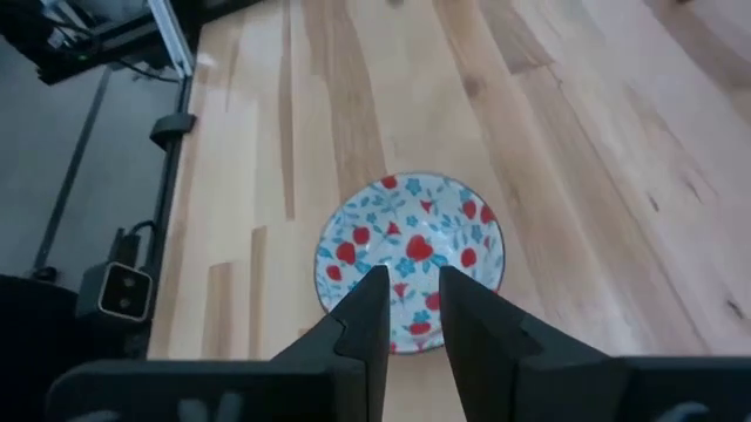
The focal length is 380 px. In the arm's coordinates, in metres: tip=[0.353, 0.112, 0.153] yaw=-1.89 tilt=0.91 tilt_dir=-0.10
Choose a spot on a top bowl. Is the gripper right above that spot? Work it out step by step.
Top bowl: pixel (415, 224)
Spot straight below the gripper: (461, 363)
Gap right in the picture: about -0.022 m
Gap up in the picture: about 0.096 m
Picture right, in the arm's axes = (cos(yaw), sin(yaw)) = (cos(-1.89), sin(-1.89)) = (-0.314, -0.949)
Picture up, in the arm's axes = (-sin(yaw), cos(yaw)) = (0.949, -0.314)
Move = gap right * picture right + gap up * picture up = -0.022 * (-0.314, -0.949) + 0.096 * (0.949, -0.314) = (0.098, -0.009) m
Goal = tip + move = (0.353, 0.112) + (0.098, -0.009) = (0.451, 0.103) m
Length of the move = sqrt(0.098^2 + (-0.009)^2) = 0.098 m
Lined up (within 0.02 m)? 0.098 >= 0.02, so no
